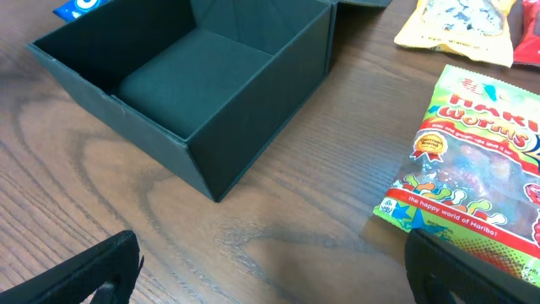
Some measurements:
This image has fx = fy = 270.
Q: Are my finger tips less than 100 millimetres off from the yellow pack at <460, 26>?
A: no
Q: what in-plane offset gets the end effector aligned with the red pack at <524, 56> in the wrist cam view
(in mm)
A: right 252 millimetres / up 45 millimetres
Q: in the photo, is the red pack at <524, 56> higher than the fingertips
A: yes
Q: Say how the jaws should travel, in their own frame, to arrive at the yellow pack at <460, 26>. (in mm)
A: right 204 millimetres / up 72 millimetres / forward 247 millimetres
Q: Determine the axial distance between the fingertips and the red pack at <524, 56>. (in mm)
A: approximately 212 millimetres
